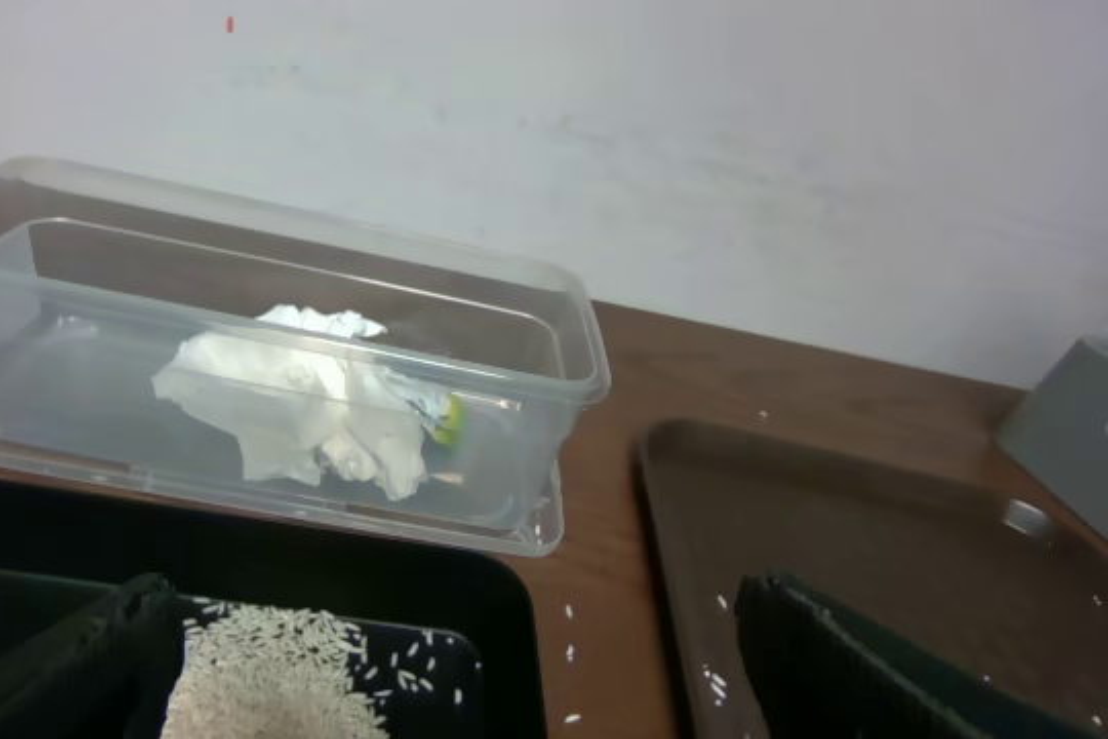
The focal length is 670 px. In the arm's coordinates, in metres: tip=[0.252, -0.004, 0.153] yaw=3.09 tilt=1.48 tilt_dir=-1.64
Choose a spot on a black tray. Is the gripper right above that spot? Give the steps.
Black tray: at (7, 551)
Where the gripper would land: below the picture
Offset right in the picture ≈ -0.148 m
Offset up in the picture ≈ 0.125 m
Picture right, in the arm's axes = (cos(yaw), sin(yaw)) = (cos(3.09), sin(3.09)) = (-0.999, 0.052)
Picture up, in the arm's axes = (-sin(yaw), cos(yaw)) = (-0.052, -0.999)
Move = offset right * picture right + offset up * picture up = -0.148 * (-0.999, 0.052) + 0.125 * (-0.052, -0.999) = (0.141, -0.133) m
New position = tip + move = (0.252, -0.004) + (0.141, -0.133) = (0.393, -0.137) m
Distance to move = sqrt(0.141^2 + (-0.133)^2) = 0.194 m
Lined up (within 0.02 m)? 0.194 >= 0.02, so no
